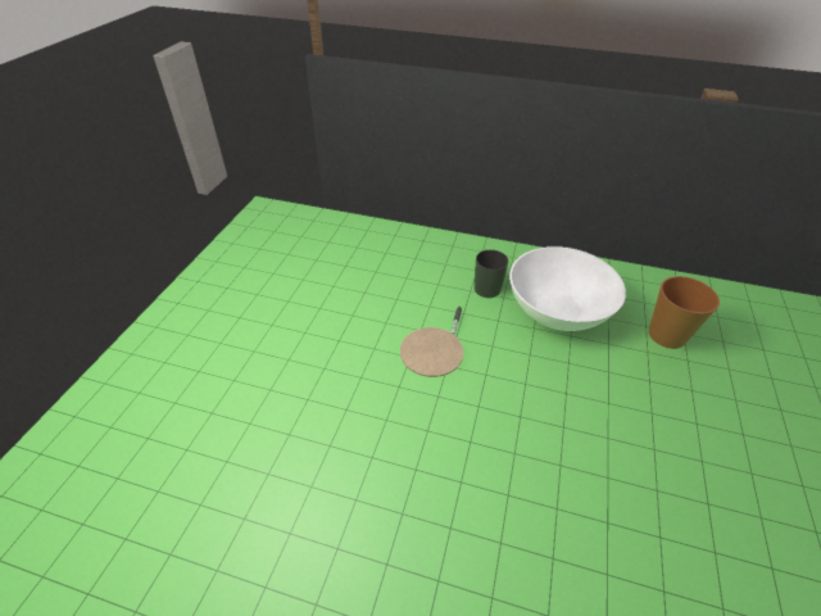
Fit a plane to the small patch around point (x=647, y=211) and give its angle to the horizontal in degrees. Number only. 90
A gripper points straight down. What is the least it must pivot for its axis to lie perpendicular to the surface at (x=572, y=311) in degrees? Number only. 0
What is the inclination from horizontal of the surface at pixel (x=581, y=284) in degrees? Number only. 46
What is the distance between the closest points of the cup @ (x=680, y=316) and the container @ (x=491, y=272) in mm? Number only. 234
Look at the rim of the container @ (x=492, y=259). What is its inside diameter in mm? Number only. 53
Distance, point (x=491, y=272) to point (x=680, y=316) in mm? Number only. 288
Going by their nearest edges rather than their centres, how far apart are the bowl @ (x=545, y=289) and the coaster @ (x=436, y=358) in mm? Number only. 113
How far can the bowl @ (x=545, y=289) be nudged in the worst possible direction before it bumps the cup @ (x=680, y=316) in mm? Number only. 46
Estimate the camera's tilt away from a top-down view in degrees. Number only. 46
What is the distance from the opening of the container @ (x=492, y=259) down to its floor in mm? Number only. 61
